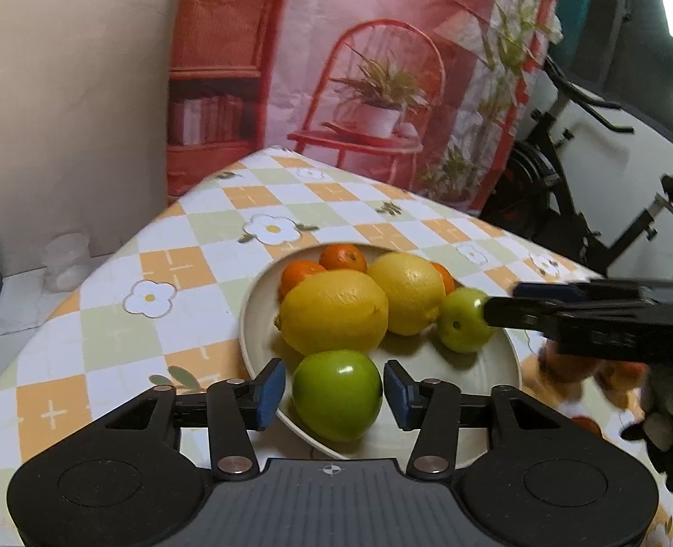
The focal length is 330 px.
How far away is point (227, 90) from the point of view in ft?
1.92

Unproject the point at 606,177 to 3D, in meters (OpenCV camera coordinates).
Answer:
(1.247, -0.462, 1.111)

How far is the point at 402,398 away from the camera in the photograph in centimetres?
10.7

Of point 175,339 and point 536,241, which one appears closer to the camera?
point 175,339

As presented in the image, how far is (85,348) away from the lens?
6.65 inches

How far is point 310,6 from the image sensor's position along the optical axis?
53.9 centimetres

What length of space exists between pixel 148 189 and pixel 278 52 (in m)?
0.59

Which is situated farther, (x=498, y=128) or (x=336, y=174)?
(x=498, y=128)

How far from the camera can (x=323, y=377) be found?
13.8cm

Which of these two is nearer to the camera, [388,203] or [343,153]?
[388,203]

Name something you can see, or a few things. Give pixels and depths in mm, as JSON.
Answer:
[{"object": "dark green apple", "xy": [337, 401], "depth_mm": 134}, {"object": "exercise bike", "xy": [564, 203], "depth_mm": 1117}, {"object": "beige plate", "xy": [255, 343], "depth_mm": 192}]

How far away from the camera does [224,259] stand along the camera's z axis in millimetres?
273

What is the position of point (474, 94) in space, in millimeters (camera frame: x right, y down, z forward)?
(458, -601, 924)

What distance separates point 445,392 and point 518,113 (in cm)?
138.2

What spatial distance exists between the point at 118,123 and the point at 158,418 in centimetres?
97.6

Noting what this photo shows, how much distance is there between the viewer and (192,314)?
218 mm

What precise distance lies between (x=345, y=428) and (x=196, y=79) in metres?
0.67

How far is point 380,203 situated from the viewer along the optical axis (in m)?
0.44
